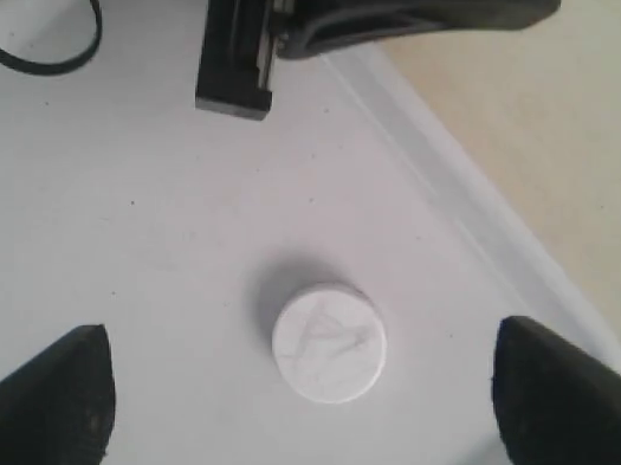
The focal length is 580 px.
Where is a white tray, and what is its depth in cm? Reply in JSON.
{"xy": [144, 237], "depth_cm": 21.9}
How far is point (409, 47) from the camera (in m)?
0.210
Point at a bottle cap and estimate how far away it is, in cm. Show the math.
Position in the image: (328, 342)
Edge pixels: (306, 290), (352, 398)
Apparent span = √((352 - 306)² + (398 - 290)²) = 117 px
Actual span ≈ 4.0 cm
Depth = focal length × actual span / apparent span = 580 × 4.0 / 117 = 19.8 cm
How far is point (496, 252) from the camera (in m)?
0.202
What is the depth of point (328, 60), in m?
0.212
